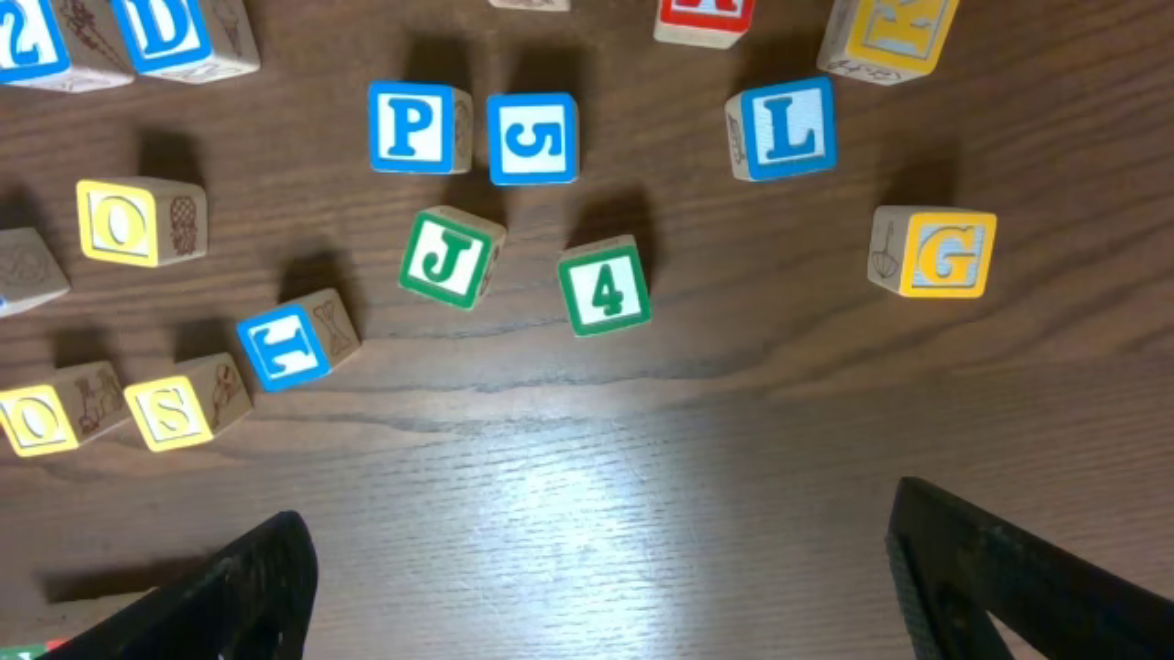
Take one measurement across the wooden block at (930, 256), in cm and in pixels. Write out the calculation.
Real size ~ 3.2 cm
Edge pixels: (927, 297), (935, 208)
Size in pixels = sqrt((935 - 927)**2 + (297 - 208)**2) = 89 px
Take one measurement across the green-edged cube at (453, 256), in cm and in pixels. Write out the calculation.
Real size ~ 3.2 cm
Edge pixels: (409, 242), (492, 269)
Size in pixels = sqrt((492 - 409)**2 + (269 - 242)**2) = 87 px
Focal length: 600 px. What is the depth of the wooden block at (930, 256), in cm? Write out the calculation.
Distance from the camera = focal length * real size / size in pixels = 600 * 3.2 / 89 = 21.6 cm
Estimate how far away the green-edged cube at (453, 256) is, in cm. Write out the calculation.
Distance from the camera = focal length * real size / size in pixels = 600 * 3.2 / 87 = 22.1 cm
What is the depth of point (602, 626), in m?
0.297
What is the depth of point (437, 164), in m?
0.211
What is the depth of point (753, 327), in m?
0.251
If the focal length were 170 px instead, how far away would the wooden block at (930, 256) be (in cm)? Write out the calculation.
Distance from the camera = focal length * real size / size in pixels = 170 * 3.2 / 89 = 6.1 cm
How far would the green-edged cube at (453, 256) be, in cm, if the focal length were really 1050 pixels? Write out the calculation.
Distance from the camera = focal length * real size / size in pixels = 1050 * 3.2 / 87 = 38.6 cm
